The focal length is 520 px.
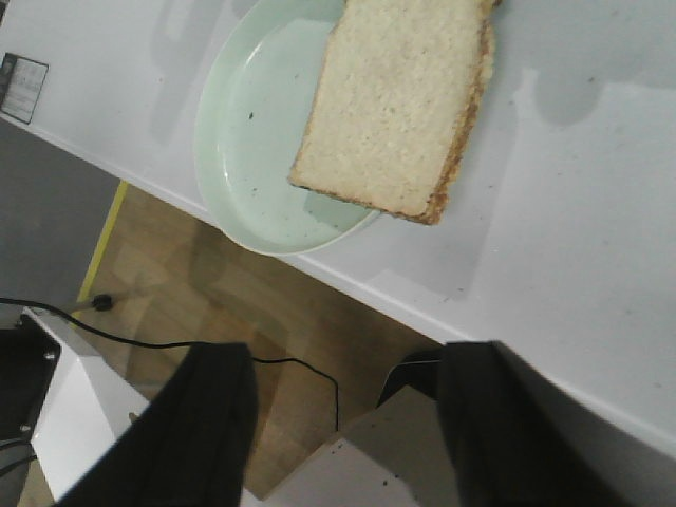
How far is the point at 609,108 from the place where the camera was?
0.795ft

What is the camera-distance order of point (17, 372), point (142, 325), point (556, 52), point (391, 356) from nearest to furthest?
1. point (556, 52)
2. point (17, 372)
3. point (391, 356)
4. point (142, 325)

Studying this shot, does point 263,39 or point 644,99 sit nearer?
point 644,99

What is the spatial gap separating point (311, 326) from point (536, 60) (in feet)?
3.686

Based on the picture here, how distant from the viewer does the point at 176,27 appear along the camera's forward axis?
17.76 inches

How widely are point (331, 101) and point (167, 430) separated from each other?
0.245 meters

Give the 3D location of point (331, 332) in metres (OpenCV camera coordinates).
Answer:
(-0.009, 0.227, 1.296)

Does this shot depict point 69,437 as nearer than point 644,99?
No

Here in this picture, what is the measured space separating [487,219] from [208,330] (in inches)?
54.58

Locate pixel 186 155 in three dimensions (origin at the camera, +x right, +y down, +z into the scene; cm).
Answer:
(-11.8, -6.8, 41.6)

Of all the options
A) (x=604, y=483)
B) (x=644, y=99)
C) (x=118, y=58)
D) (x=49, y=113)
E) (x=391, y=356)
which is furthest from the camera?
(x=391, y=356)

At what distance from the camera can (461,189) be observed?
0.277 metres

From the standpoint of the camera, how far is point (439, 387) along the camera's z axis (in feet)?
0.369

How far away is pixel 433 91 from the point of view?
255 mm

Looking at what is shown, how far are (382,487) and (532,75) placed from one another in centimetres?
52.5

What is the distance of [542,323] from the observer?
24.2 centimetres

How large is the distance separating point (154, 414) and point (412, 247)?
21.4 centimetres

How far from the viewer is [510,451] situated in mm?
82

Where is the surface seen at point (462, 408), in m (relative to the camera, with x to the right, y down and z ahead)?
(0.023, 0.030, 0.095)

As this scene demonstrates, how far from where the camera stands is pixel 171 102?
0.438m

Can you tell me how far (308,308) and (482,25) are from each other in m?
1.146

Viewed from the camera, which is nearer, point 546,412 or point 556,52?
point 546,412

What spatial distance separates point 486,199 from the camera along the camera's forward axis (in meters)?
0.268
